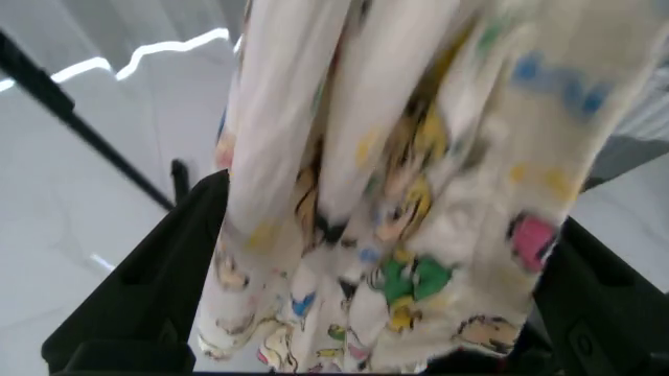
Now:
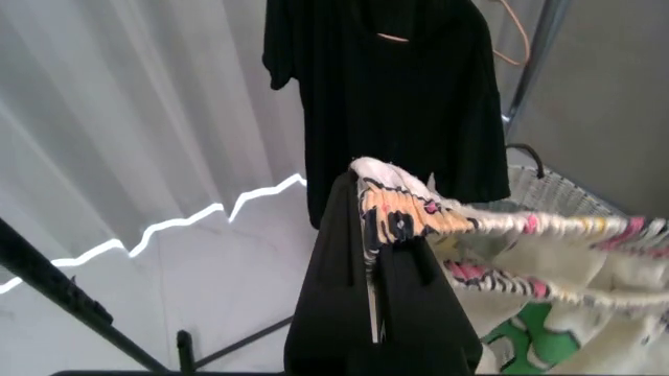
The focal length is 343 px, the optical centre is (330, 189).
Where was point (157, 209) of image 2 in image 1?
[147, 25]
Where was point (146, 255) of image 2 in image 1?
[137, 82]
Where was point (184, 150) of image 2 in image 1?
out of view
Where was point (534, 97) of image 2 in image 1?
out of view
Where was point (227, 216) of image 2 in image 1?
[231, 47]
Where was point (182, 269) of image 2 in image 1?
[178, 99]
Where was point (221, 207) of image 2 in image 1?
[225, 33]
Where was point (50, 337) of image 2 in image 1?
[33, 154]
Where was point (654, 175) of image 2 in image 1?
out of view
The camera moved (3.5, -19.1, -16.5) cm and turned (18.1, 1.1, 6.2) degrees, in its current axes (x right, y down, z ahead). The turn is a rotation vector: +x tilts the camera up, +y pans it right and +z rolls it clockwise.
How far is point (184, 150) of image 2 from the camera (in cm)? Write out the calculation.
In image 1: out of view, so can't triangulate
Depth ~ 130.8 cm
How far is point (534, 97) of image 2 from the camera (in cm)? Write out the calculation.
In image 1: out of view, so can't triangulate
Depth ~ 156.0 cm
